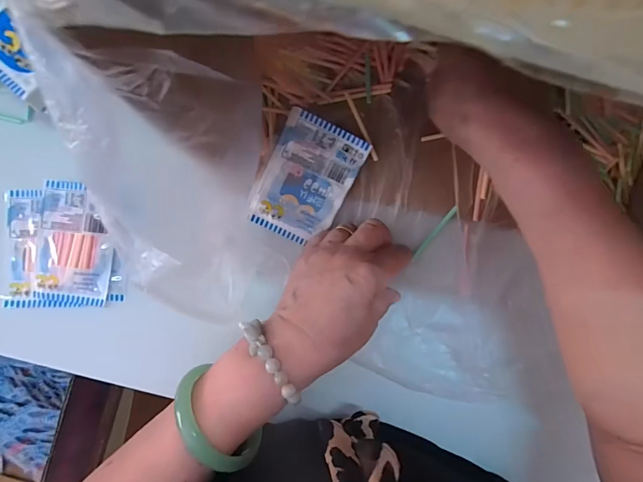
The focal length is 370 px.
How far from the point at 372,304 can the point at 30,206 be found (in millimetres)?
306

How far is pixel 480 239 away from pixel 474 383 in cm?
12.6

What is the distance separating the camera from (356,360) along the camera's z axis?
33.0 centimetres

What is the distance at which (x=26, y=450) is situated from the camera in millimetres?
499

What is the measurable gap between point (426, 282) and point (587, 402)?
139mm

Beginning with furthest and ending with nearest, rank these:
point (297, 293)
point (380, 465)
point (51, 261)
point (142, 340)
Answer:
point (142, 340), point (51, 261), point (297, 293), point (380, 465)

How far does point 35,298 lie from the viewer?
311 mm

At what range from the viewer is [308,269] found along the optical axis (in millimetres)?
281

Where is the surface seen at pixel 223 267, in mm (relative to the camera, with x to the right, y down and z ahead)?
(-83, 22, 308)

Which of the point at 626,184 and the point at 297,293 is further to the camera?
the point at 626,184

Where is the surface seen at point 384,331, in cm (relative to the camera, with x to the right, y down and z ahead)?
(5.7, 8.1, 33.7)

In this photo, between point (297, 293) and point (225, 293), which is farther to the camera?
point (225, 293)

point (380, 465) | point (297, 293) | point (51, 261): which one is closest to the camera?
point (380, 465)

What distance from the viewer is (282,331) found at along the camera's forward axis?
25.9 cm

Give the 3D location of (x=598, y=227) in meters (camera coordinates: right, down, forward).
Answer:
(0.166, -0.008, 0.229)

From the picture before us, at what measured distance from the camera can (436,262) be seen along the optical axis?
33.7 cm

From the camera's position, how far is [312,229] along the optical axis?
0.326 m

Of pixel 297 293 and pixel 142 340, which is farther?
pixel 142 340

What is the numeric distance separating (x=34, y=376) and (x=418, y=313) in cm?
50.1

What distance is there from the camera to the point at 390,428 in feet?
1.096

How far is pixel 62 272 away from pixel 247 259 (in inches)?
6.24

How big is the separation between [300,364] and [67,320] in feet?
0.736

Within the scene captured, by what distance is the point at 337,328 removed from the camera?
25.5cm
